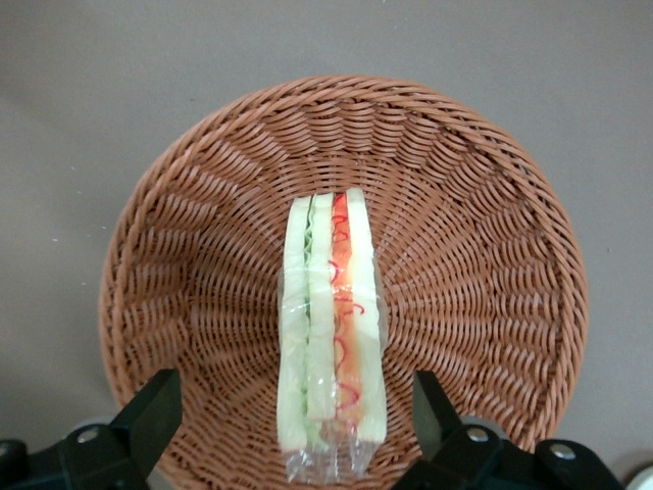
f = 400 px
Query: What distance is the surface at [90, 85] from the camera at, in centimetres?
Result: Around 27.0 centimetres.
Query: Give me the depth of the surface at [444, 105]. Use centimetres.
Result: Close to 22.2 centimetres.
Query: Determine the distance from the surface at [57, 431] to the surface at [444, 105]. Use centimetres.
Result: I get 35.1 centimetres.
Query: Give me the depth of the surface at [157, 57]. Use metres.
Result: 0.270 metres.
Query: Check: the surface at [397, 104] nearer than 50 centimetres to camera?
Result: yes
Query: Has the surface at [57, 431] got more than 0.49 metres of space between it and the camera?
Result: no
